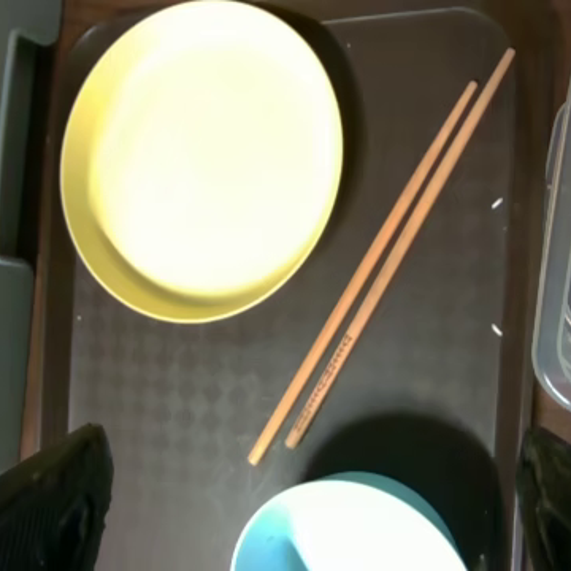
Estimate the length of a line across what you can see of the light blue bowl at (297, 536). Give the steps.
Actual span ≈ 9.4 cm
Edges: (249, 521), (441, 521)
Span in pixels = 441 - 249 = 192 px
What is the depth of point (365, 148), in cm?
28.2
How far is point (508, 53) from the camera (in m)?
0.257
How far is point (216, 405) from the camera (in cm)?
31.0
